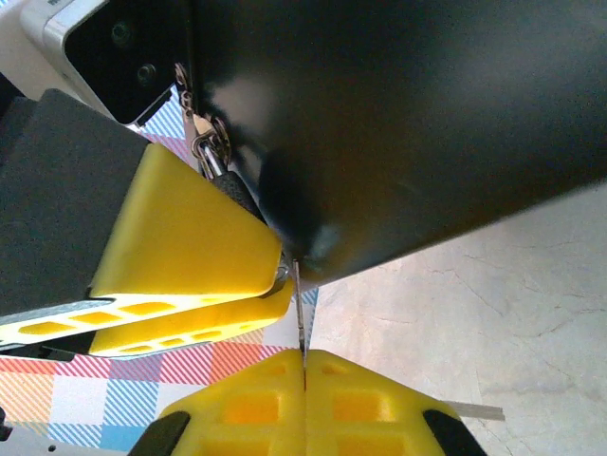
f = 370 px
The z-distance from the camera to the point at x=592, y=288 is 17 centimetres.
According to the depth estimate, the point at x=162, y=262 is 7 centimetres from the camera.
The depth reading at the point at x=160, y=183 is 8 centimetres.
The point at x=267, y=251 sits 9 centimetres from the camera.
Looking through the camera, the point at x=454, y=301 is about 27 centimetres away.
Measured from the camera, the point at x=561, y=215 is 19 centimetres away.
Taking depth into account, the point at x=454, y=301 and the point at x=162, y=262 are 24 centimetres apart.
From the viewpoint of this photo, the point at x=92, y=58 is 12 centimetres away.
